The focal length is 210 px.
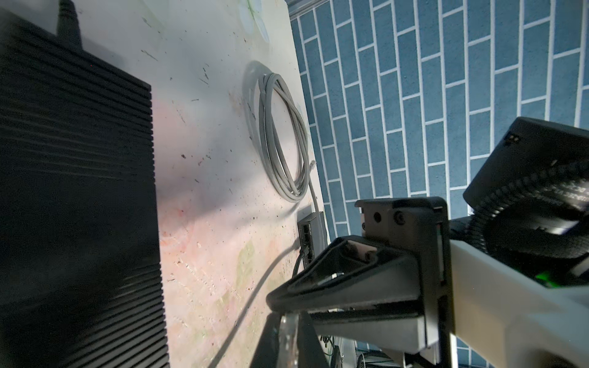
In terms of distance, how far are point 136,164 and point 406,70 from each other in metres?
0.571

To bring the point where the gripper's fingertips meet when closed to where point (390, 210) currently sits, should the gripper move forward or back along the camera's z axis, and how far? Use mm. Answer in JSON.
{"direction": "forward", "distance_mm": 21}

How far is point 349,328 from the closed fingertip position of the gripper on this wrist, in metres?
0.031

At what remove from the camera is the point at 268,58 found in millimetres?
329

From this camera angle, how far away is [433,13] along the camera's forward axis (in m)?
0.432

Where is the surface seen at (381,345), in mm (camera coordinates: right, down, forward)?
(45, 64, 97)

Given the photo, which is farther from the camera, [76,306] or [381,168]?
[381,168]

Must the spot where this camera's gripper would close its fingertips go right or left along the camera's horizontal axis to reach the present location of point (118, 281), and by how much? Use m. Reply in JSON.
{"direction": "left", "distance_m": 0.072}

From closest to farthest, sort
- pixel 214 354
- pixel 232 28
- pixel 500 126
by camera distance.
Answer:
pixel 214 354 → pixel 232 28 → pixel 500 126

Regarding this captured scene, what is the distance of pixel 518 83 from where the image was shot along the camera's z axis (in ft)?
1.373

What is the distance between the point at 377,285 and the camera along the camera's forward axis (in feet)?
0.321

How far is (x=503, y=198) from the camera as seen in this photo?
0.123m

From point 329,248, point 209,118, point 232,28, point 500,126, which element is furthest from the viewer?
point 500,126

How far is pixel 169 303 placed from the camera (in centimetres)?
13.6

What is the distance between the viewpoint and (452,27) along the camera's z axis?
428mm

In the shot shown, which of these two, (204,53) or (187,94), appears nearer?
(187,94)

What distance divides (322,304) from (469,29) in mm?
607

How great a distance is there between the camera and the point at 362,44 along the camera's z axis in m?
0.487

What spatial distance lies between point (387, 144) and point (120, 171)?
56.0 centimetres

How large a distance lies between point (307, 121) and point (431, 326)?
0.470m

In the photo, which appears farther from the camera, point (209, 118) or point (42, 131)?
point (209, 118)

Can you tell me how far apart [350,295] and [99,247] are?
0.111 m

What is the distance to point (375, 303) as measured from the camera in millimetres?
100

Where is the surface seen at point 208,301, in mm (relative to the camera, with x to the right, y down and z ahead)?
(-63, 76, 166)

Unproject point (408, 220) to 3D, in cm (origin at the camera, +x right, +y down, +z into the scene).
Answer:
(6.1, 1.0, 10.3)

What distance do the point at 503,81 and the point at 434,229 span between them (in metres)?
0.553

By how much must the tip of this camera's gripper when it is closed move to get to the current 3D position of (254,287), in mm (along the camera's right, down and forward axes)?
(-35, 38, 131)
